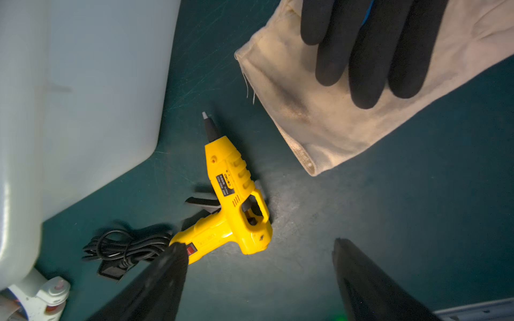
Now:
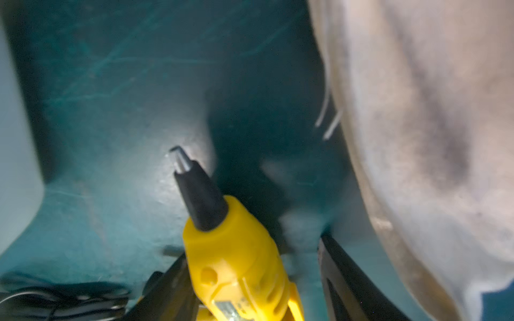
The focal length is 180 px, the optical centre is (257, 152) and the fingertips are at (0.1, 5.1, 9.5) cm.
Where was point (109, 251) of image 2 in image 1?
[169, 187]
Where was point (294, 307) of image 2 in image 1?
[257, 197]
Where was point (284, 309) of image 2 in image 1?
[250, 190]
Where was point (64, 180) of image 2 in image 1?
[162, 144]
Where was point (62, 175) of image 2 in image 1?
[162, 142]
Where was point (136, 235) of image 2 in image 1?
[185, 177]
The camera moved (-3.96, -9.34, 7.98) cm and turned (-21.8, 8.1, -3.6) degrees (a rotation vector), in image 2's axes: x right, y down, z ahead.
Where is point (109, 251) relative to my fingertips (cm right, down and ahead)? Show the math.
Same point in image 1: (169, 187)
Lens distortion: small
With the camera's turn undone = (169, 187) rotated by (21.8, -8.1, 3.6) degrees = (134, 111)
Shift in y = 111 − 251 = -140 px
Pixels from centre = 111 − 152 = -41 px
Depth = (focal length × move down − pixels from centre × move ahead) ÷ shift = (180 × (-9.34) − (-41) × 7.98) ÷ (-140) = (-1681.2 − (-327.18)) ÷ (-140) = -1354.02 ÷ (-140) = 9.7 cm
Right of the camera ≈ -7.9 cm
Down from the camera ≈ 5.0 cm
Offset = (right, down, depth) − fingertips = (-7.9, 5.0, 9.7) − (0.1, 5.1, 9.5) = (-8.0, -0.1, 0.2) cm
Would closing now pinch that exact spot? no
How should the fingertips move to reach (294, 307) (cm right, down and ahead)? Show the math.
Same point in image 1: (257, 197)
Lens distortion: small
With the camera's turn undone = (257, 197) rotated by (21.8, -8.1, 3.6) degrees = (231, 127)
Shift in y = 127 − 307 = -180 px
Pixels from centre = 127 − 152 = -25 px
Depth = (focal length × move down − pixels from centre × move ahead) ÷ shift = (180 × (-9.34) − (-25) × 7.98) ÷ (-180) = (-1681.2 − (-199.5)) ÷ (-180) = -1481.7 ÷ (-180) = 8.2 cm
Right of the camera ≈ 1.7 cm
Down from the camera ≈ 6.6 cm
Offset = (right, down, depth) − fingertips = (1.7, 6.6, 8.2) − (0.1, 5.1, 9.5) = (1.6, 1.5, -1.3) cm
Would closing now pinch that exact spot? yes
